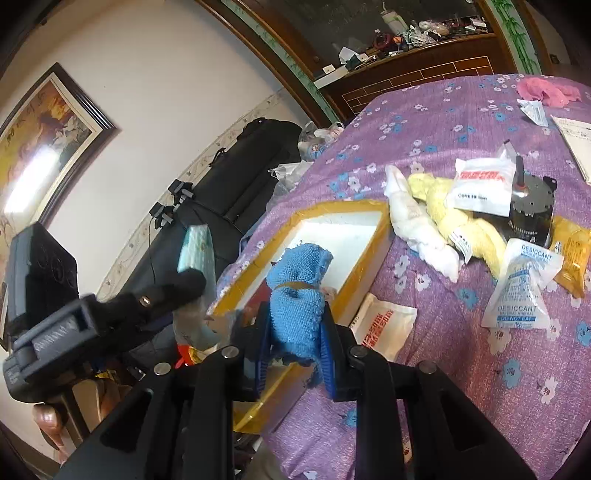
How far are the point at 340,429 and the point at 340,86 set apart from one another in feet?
5.28

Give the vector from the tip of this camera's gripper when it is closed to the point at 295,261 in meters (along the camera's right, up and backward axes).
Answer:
(0.000, 0.029, -0.008)

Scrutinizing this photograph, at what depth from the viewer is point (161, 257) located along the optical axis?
1091mm

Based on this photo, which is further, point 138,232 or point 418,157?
point 138,232

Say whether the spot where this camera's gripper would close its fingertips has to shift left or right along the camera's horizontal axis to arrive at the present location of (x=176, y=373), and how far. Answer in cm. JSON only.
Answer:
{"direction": "left", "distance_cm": 4.6}

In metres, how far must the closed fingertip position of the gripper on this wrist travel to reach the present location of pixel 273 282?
0.02

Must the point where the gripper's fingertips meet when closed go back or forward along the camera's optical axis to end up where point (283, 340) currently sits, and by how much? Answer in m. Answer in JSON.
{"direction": "back", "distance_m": 0.027}

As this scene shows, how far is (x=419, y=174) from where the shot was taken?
0.28m

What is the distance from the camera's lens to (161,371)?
6.5 centimetres

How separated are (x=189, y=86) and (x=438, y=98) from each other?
62.62 inches

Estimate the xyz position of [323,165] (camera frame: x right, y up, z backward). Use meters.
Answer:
(0.071, 0.199, -0.513)

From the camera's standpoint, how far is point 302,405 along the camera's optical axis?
0.19 meters

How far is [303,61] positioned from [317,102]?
42.1 centimetres

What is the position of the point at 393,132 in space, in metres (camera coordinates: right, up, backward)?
(0.227, 0.267, -0.435)

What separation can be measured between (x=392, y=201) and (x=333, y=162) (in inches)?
11.32

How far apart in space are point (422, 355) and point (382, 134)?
477 millimetres

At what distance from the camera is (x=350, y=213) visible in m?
0.31

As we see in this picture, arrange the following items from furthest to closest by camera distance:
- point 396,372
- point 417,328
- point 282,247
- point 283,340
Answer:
point 282,247
point 417,328
point 283,340
point 396,372

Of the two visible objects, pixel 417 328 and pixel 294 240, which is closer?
pixel 417 328

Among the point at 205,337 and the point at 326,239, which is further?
the point at 326,239

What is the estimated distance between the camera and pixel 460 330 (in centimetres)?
14.7

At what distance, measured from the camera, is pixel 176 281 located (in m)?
0.12

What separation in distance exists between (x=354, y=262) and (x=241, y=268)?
24.5 centimetres

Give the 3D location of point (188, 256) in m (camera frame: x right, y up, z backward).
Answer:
(-0.073, -0.005, -0.145)

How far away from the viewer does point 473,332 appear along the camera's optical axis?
138 mm

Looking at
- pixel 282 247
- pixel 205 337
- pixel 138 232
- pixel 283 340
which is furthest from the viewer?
pixel 138 232

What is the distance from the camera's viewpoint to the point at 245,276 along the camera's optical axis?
1.173ft
